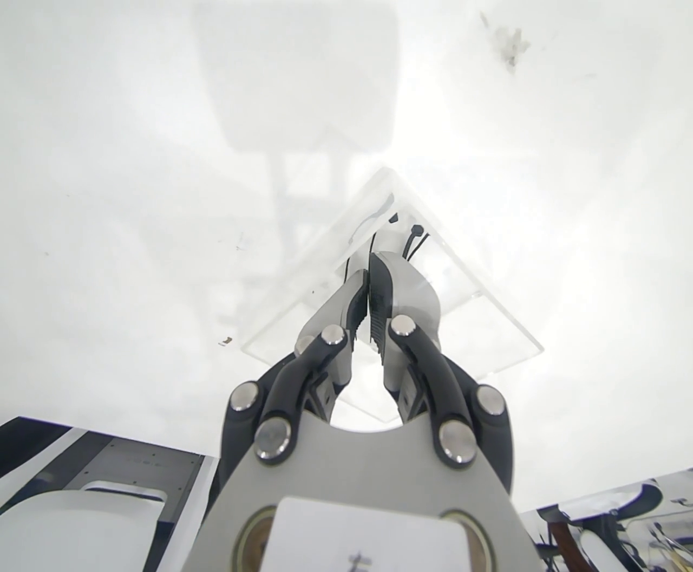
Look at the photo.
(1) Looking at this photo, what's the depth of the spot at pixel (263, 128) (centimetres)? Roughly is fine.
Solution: I'd estimate 9cm.
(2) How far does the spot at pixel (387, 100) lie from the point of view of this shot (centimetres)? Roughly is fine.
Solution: 9cm, roughly.
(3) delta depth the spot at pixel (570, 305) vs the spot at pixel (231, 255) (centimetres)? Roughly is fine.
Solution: by 2cm
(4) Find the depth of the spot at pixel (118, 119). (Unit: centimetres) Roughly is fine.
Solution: Maybe 9cm.
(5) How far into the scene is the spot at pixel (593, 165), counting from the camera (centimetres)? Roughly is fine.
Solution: Somewhere near 10cm.
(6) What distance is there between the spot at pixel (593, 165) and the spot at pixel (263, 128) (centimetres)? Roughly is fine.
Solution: approx 14cm
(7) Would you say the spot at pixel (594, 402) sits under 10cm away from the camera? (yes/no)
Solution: No
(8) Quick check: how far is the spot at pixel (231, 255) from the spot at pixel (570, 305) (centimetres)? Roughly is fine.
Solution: Estimated: 20cm.
